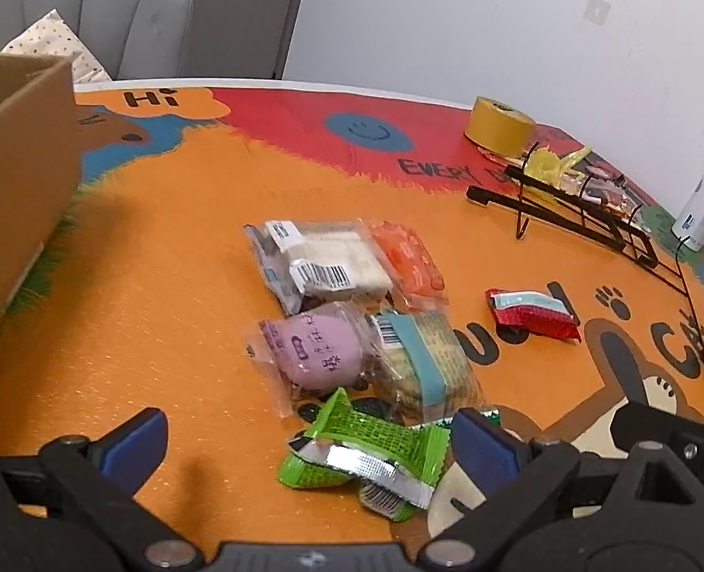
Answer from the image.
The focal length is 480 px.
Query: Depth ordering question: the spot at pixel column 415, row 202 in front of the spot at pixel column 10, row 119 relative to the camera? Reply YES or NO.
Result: NO
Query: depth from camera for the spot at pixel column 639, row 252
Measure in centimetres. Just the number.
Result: 47.1
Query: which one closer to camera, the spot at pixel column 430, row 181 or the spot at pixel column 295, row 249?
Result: spot at pixel column 295, row 249
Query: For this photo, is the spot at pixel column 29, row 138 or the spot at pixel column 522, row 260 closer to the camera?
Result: spot at pixel column 29, row 138
